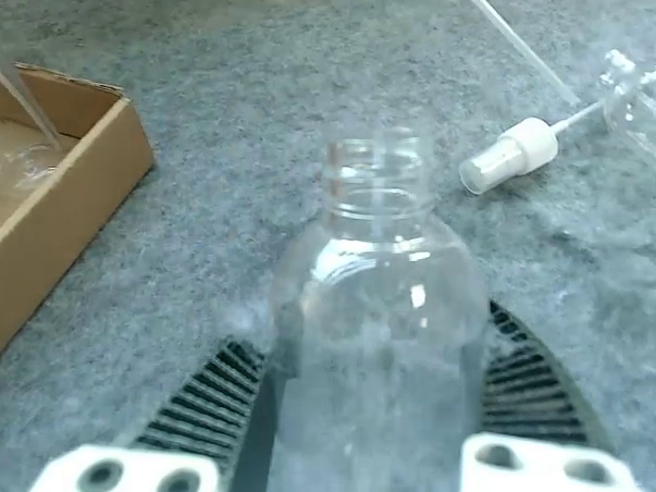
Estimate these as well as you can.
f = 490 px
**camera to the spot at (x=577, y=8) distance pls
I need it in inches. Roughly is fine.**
12 inches.

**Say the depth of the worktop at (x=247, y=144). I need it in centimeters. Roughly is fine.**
26 centimeters.

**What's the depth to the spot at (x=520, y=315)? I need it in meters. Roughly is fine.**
0.20 meters.

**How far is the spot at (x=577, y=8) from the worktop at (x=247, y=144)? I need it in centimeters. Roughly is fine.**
23 centimeters.

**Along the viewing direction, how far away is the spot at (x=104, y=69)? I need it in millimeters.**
301 millimeters.

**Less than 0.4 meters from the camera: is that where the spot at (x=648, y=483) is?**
Yes.

